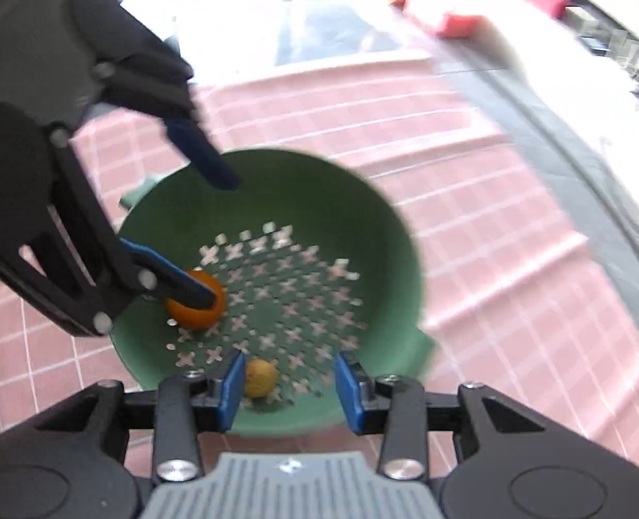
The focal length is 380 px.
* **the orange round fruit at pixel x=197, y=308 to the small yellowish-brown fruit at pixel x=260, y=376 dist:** 9.5 cm
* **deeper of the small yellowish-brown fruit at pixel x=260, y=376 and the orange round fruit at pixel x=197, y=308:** The small yellowish-brown fruit
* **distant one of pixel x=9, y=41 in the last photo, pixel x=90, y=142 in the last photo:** Pixel x=90, y=142 in the last photo
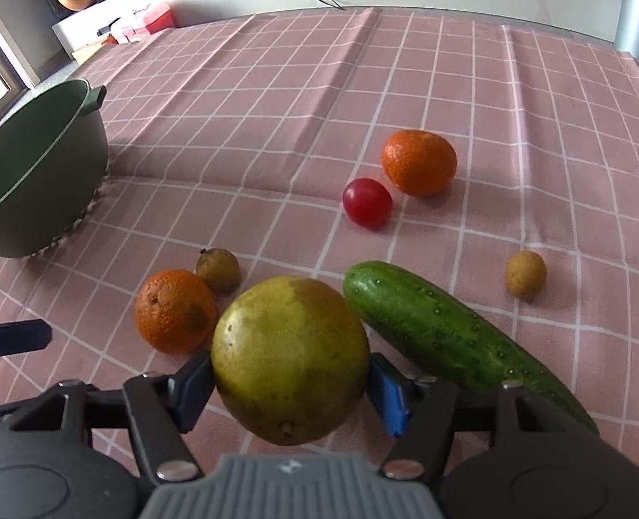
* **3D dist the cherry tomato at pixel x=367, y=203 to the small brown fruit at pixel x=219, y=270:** 9.4 cm
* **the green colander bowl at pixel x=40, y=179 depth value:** 22.6 cm
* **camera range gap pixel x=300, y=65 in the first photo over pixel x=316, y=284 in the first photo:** 16.3 cm
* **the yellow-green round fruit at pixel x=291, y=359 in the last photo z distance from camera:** 10.8 cm
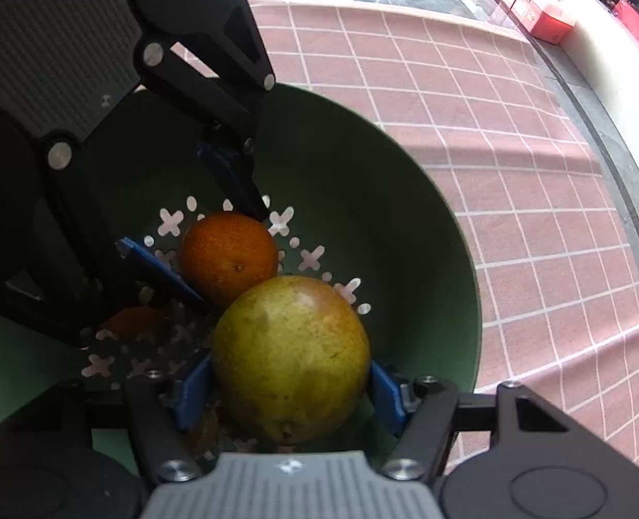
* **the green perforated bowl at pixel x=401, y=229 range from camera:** 17.1 cm
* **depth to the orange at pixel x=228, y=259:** 16.2 cm
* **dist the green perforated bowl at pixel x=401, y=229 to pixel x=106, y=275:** 12.3 cm
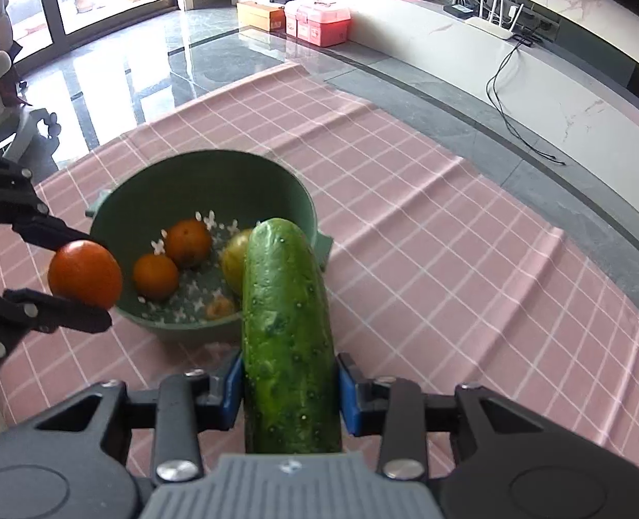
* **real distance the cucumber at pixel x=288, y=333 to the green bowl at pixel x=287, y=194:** 24.2 cm
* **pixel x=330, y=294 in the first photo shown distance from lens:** 30.7 cm
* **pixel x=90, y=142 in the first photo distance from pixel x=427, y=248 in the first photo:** 38.0 cm
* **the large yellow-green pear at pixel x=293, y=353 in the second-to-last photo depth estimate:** 11.1 cm
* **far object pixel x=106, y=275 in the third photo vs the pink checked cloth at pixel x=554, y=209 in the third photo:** The pink checked cloth at pixel x=554, y=209 in the third photo
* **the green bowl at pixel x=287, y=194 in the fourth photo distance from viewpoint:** 35.5 cm
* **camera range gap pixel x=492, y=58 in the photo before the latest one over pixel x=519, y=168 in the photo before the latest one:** 6.1 cm
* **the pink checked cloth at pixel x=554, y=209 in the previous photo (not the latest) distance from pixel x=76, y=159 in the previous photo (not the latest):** 32.8 cm
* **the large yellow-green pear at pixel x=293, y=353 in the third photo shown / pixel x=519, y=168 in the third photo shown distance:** 27.0 cm
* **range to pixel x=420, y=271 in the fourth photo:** 39.3 cm
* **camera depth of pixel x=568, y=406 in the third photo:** 21.9 cm
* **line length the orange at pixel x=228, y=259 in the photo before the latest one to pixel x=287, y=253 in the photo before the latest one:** 5.8 cm
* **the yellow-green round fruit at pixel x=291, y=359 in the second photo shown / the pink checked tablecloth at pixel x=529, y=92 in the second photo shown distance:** 32.5 cm
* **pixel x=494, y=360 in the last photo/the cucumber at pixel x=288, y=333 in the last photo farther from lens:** Pixel x=494, y=360 in the last photo
